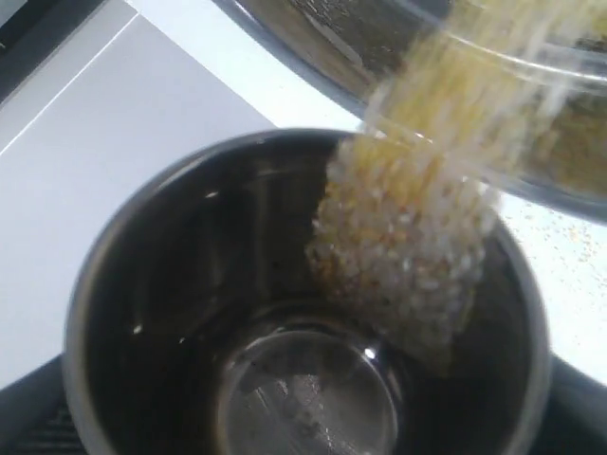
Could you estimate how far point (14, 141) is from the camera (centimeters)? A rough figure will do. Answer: About 76 cm.
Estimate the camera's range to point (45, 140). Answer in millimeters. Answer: Depth: 762 mm.
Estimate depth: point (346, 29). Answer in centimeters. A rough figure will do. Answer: Depth: 16 cm.
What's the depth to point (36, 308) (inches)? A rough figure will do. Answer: It's 29 in away.
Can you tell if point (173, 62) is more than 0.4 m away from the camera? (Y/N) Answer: Y
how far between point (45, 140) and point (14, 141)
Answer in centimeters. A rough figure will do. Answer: Roughly 5 cm in a straight line.
